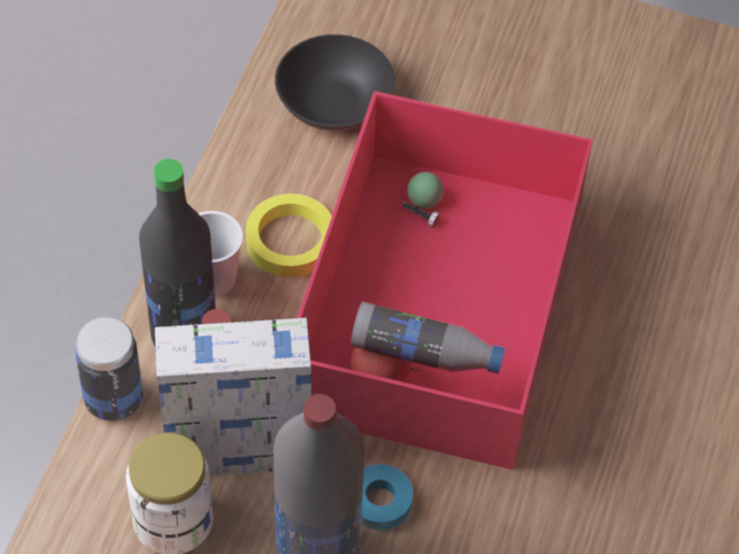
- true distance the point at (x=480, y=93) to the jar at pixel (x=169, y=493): 0.73 m
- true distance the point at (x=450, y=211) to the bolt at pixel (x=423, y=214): 0.04 m
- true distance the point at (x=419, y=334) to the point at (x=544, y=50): 0.55 m
